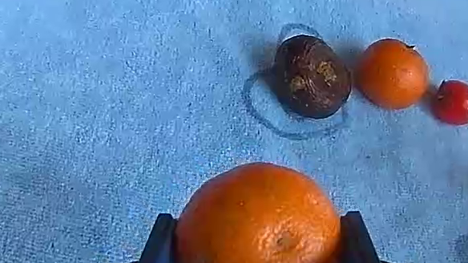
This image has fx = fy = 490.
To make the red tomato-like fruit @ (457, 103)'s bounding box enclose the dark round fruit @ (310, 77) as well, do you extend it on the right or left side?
left

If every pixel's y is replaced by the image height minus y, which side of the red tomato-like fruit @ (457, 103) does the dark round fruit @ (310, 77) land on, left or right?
left

